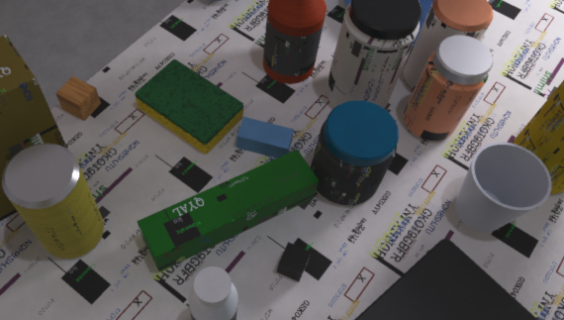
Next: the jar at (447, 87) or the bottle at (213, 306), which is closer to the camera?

the bottle

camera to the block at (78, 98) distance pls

roughly 61.5 cm

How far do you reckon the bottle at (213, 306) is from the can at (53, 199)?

roughly 16.3 cm

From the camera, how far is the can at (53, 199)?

roughly 44.5 cm

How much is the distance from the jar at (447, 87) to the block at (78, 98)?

roughly 40.8 cm

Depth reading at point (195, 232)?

roughly 52.9 cm

